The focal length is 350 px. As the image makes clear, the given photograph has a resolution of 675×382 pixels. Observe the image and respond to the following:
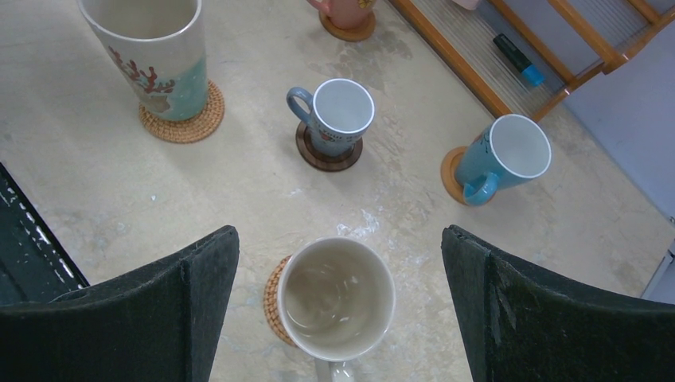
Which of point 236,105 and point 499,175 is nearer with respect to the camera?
point 499,175

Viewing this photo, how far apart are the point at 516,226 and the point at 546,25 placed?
1.158 feet

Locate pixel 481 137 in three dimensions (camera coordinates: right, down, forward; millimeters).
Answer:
(164, -71, 411)

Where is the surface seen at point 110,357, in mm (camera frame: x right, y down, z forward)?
(-46, 32, 67)

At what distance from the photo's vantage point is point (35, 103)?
38.7cm

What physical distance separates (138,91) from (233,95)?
0.124m

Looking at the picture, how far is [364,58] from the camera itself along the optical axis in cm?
51.8

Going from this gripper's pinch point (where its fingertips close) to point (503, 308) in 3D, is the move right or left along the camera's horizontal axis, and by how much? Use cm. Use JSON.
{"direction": "right", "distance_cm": 4.5}

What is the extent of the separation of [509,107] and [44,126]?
0.631 meters

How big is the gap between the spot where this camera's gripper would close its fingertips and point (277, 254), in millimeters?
268

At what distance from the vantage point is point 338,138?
37.2 centimetres

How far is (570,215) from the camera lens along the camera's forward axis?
0.524 metres

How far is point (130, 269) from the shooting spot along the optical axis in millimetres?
360

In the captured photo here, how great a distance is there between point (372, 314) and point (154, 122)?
33.5 cm

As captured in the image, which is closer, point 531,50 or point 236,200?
point 236,200

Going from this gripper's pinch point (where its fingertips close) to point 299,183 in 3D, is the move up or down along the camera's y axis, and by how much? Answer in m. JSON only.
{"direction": "up", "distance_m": 0.032}

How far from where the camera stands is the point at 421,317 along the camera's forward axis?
420 millimetres

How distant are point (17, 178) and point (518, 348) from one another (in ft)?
1.569

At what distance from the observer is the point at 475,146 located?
420 millimetres

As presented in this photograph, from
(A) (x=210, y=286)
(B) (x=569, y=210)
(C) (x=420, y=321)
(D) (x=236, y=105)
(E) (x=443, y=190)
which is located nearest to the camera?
(A) (x=210, y=286)

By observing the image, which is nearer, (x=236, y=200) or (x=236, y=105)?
(x=236, y=200)

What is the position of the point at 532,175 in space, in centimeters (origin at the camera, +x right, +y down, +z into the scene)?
(21.9, -2.5, 40.0)

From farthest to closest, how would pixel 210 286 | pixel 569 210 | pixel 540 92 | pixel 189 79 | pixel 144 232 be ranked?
pixel 540 92
pixel 569 210
pixel 144 232
pixel 189 79
pixel 210 286

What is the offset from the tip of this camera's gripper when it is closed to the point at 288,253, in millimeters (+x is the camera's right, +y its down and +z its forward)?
(-63, 51, 256)

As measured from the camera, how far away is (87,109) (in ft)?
1.308

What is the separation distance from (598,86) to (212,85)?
60.3cm

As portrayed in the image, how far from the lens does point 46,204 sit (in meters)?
0.359
